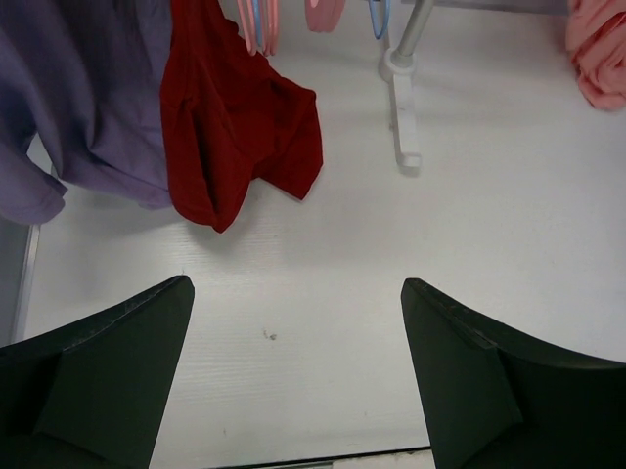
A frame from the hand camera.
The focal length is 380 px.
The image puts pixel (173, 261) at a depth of 0.483 meters.
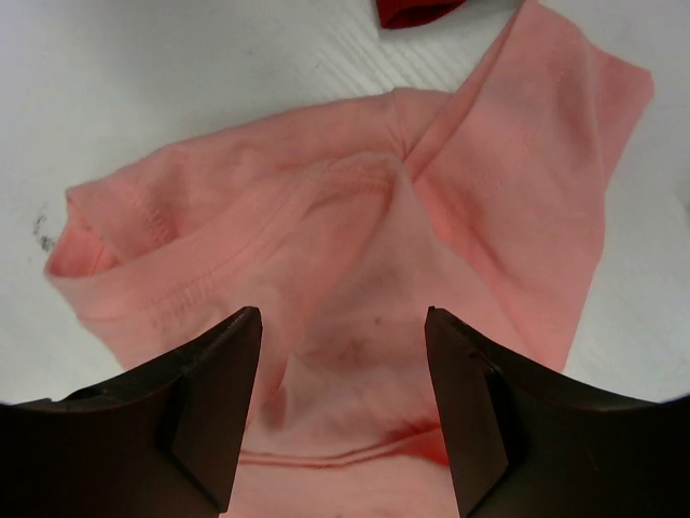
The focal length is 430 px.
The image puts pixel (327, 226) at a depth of 0.171 meters.
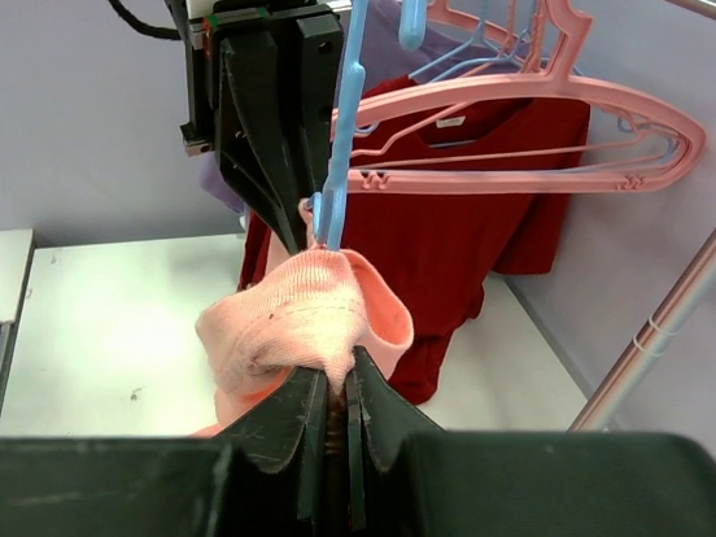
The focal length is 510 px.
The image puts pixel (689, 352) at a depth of 0.580 meters.
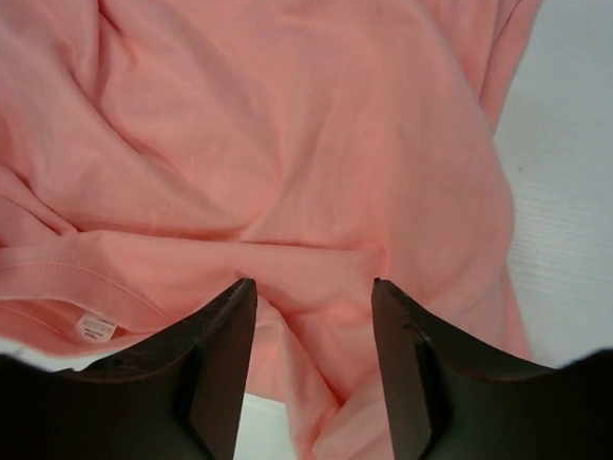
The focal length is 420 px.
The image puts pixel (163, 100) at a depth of 0.228 meters.
